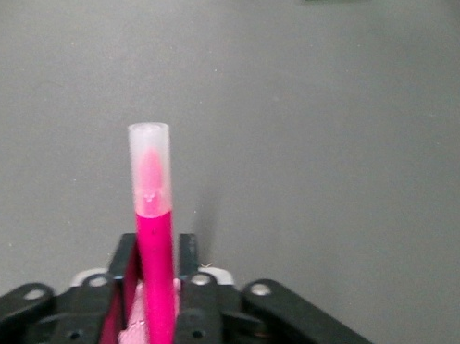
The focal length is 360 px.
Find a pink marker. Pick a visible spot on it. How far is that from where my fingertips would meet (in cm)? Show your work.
Where the fingertips would meet: at (159, 270), depth ≈ 16.4 cm
Pink marker: at (149, 138), depth ≈ 13.9 cm
Forward = object depth - fingertip depth = 13.9 - 16.4 = -2.5 cm
Right of the fingertips ≈ -0.2 cm
Down from the fingertips ≈ -6.1 cm
Total distance = sqrt(forward^2 + right^2 + down^2) = sqrt((-2.5)^2 + (-0.2)^2 + (-6.1)^2) = 6.6 cm
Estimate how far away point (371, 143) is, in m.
0.37
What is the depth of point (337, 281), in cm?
27.8
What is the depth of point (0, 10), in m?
0.40
